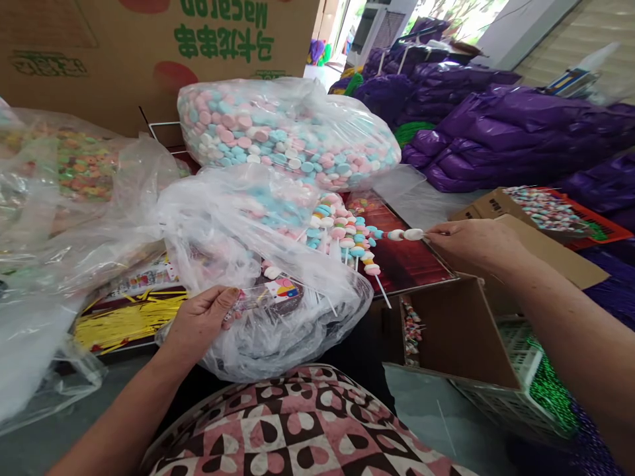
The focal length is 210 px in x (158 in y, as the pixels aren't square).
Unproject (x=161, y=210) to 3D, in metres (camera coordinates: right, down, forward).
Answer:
(-0.232, -0.055, 0.274)

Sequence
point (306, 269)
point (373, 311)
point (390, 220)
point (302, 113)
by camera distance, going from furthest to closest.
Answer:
point (373, 311) > point (390, 220) > point (302, 113) > point (306, 269)

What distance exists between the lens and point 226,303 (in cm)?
23.2

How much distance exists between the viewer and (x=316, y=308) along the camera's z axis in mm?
332

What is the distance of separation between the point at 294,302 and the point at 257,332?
0.081 meters

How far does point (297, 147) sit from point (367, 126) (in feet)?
0.715

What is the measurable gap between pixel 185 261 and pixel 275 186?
0.205m

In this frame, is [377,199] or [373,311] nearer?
[377,199]

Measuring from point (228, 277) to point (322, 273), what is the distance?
6.26 inches

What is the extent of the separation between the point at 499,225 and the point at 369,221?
23.6cm

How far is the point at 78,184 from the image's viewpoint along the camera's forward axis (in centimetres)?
33.3

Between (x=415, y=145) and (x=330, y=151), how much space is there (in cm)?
184.2

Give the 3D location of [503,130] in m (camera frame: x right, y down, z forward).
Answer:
(1.098, -0.861, 1.474)

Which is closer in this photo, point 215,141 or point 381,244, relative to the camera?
point 215,141

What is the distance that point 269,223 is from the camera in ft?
1.172

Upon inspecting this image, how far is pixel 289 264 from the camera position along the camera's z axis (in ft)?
1.086

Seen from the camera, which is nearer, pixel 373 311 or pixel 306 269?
pixel 306 269

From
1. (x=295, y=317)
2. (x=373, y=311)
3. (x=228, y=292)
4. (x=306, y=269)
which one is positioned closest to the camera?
(x=228, y=292)

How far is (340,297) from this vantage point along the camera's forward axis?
1.153 ft

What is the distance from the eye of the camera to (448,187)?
1.814 m

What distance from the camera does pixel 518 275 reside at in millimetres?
277

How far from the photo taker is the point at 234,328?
27.3 cm

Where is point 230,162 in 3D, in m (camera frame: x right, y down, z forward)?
(-0.172, -0.200, 0.387)
